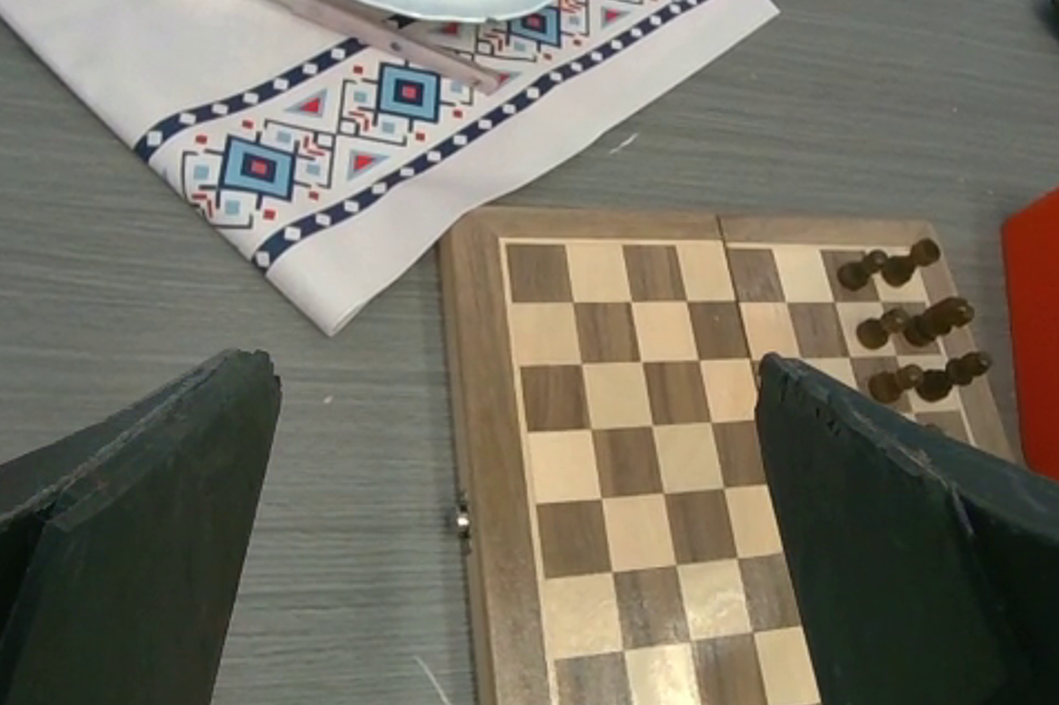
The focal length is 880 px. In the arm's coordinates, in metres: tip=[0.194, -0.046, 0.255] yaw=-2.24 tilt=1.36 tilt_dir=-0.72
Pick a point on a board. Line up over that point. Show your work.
Board: pixel (637, 634)
Going straight down, the gripper lands at: (356, 575)
Gap right in the picture ~ 0.113 m
Gap up in the picture ~ -0.022 m
Picture right, in the arm's axes = (cos(yaw), sin(yaw)) = (cos(-2.24), sin(-2.24)) = (-0.620, -0.784)
Picture up, in the arm's axes = (-sin(yaw), cos(yaw)) = (0.784, -0.620)
Move = gap right * picture right + gap up * picture up = 0.113 * (-0.620, -0.784) + (-0.022) * (0.784, -0.620) = (-0.087, -0.075) m
Goal = tip + move = (0.194, -0.046) + (-0.087, -0.075) = (0.107, -0.121) m
Distance to move = sqrt((-0.087)**2 + (-0.075)**2) = 0.115 m
Lined up before the move (within 0.02 m)? 0.115 >= 0.02, so no
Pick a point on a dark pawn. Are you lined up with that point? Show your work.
Dark pawn: pixel (924, 252)
Going straight down, the gripper lands at: (356, 575)
Gap right in the picture ~ 0.269 m
Gap up in the picture ~ 0.160 m
Picture right, in the arm's axes = (cos(yaw), sin(yaw)) = (cos(-2.24), sin(-2.24)) = (-0.620, -0.784)
Picture up, in the arm's axes = (-sin(yaw), cos(yaw)) = (0.784, -0.620)
Move = gap right * picture right + gap up * picture up = 0.269 * (-0.620, -0.784) + 0.160 * (0.784, -0.620) = (-0.041, -0.310) m
Goal = tip + move = (0.194, -0.046) + (-0.041, -0.310) = (0.153, -0.356) m
Distance to move = sqrt((-0.041)**2 + (-0.310)**2) = 0.313 m
Lined up (within 0.02 m)? 0.313 >= 0.02, so no
